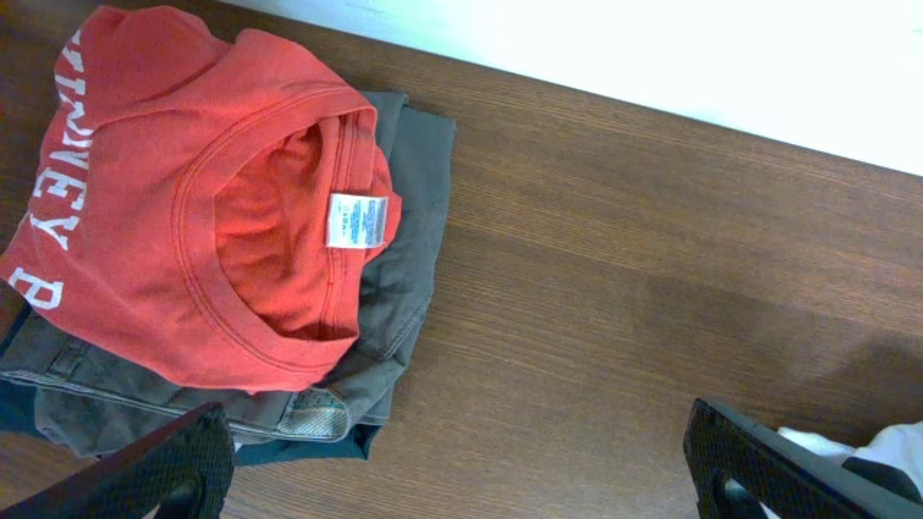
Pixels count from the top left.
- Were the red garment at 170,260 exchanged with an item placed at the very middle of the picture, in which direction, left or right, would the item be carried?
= left
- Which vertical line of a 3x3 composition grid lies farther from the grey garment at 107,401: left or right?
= right
